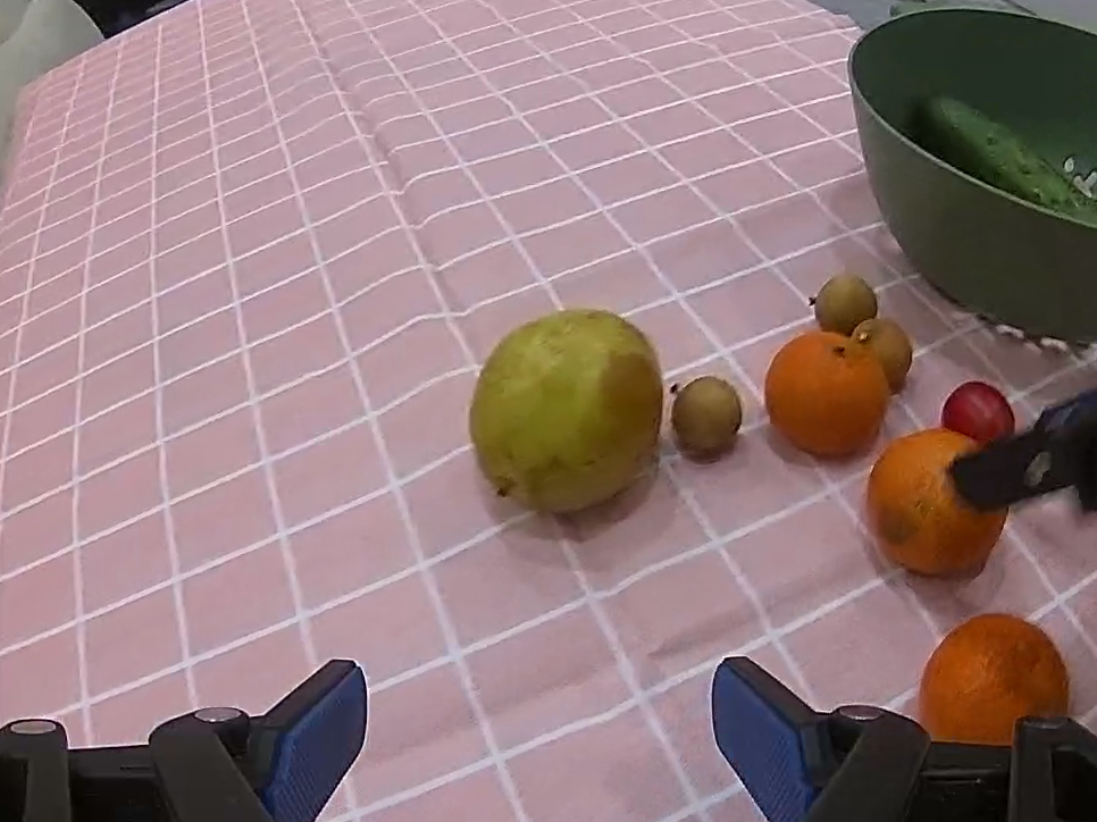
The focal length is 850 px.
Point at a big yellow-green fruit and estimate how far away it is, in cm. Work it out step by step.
Pixel: (568, 400)
Edge pixels: (566, 311), (566, 512)
Size in the image = 512 − 311 = 201 px
Actual size ≈ 6.5 cm
Distance from the camera = focal length × actual size ÷ size in the image = 850 × 6.5 ÷ 201 = 27.5 cm
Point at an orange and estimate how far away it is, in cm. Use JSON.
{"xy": [997, 671], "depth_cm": 19.9}
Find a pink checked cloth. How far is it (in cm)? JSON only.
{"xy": [278, 216], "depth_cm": 45.4}
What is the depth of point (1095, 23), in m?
1.223
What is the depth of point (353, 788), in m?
0.248
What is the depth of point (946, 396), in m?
0.304
